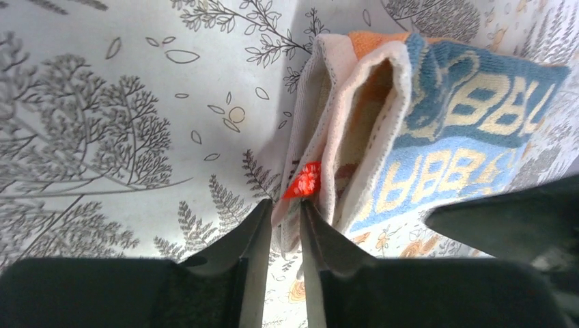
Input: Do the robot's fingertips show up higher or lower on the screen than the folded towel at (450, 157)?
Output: Lower.
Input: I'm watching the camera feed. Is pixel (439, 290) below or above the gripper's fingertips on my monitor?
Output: Below.
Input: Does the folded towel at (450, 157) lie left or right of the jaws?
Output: Right.
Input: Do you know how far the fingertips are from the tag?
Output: Approximately 0.9 in.
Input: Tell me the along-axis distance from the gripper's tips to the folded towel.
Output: Approximately 2.6 in.
